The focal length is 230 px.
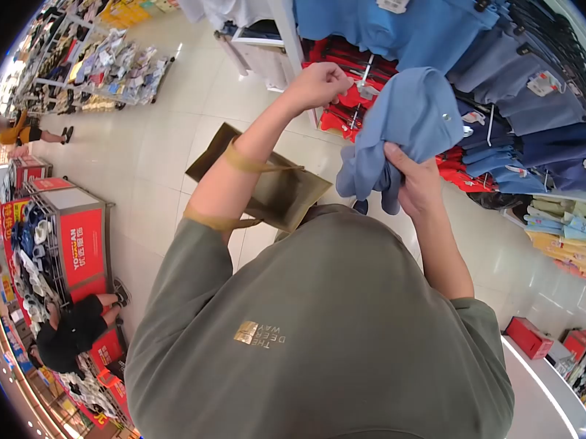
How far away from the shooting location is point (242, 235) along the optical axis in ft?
5.079

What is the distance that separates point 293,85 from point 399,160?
190mm

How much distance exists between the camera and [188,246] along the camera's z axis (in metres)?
0.247

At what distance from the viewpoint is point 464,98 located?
432 millimetres

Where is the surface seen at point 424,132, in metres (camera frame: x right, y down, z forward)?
(0.164, -0.112, 0.233)

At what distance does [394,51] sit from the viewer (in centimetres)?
35.3

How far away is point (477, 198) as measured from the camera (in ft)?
3.819

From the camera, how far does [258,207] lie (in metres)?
0.708

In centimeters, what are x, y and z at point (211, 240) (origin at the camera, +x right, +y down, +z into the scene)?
(-10.3, 2.6, 27.2)

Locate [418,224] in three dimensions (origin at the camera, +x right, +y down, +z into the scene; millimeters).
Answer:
(183, 7, 293)

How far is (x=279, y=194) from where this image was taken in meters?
0.722

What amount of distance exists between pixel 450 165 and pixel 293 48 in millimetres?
900

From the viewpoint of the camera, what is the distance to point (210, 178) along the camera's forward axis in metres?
0.297

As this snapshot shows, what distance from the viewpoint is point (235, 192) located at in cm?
31.8
